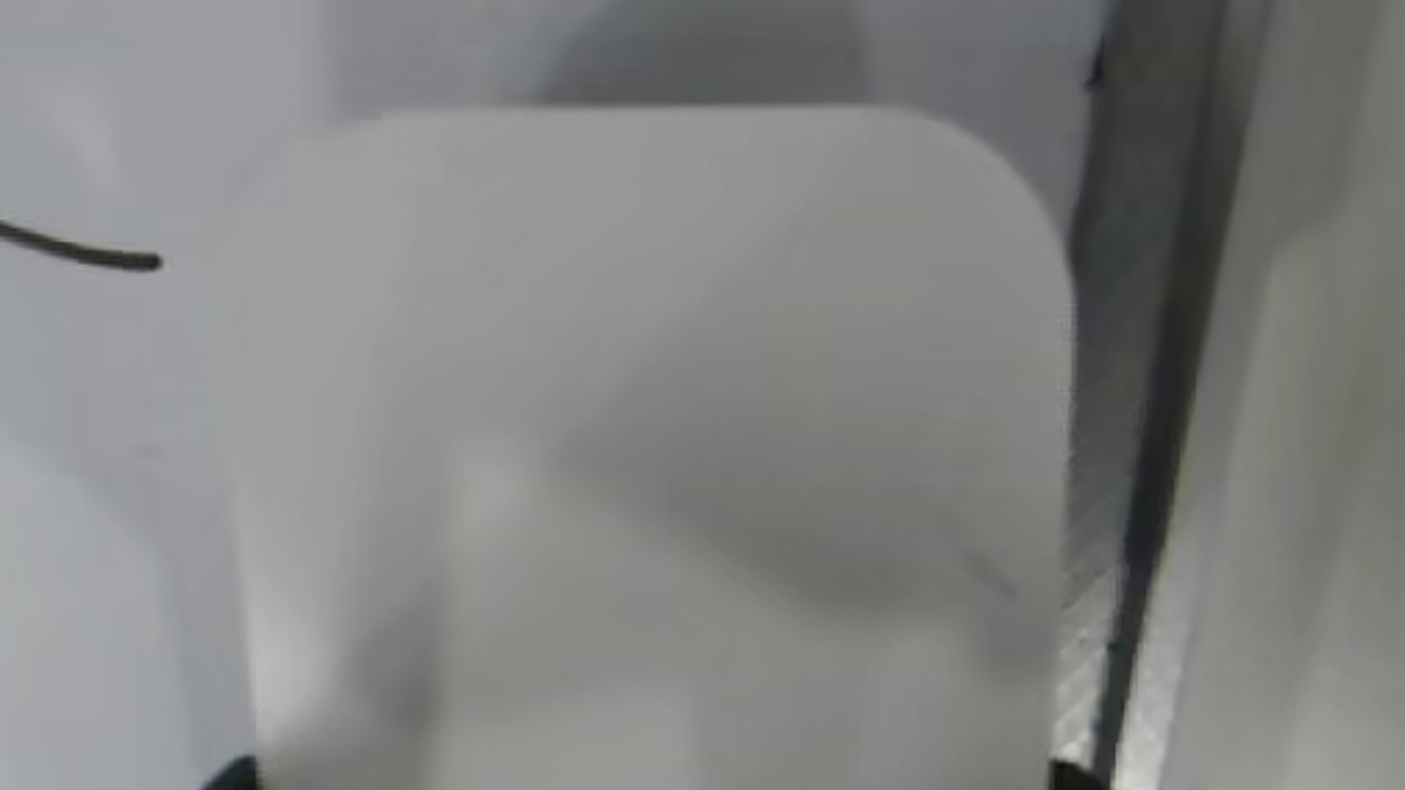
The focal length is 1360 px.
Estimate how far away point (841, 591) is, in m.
0.100
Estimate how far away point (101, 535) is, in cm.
15.0
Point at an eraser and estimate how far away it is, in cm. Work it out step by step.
Pixel: (657, 557)
Endpoints: (254, 692), (1050, 692)
Apparent span = 1050 − 254 = 796 px
Actual span ≈ 6.0 cm
Distance = focal length × actual span / apparent span = 1360 × 6.0 / 796 = 10.3 cm
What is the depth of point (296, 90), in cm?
13.0
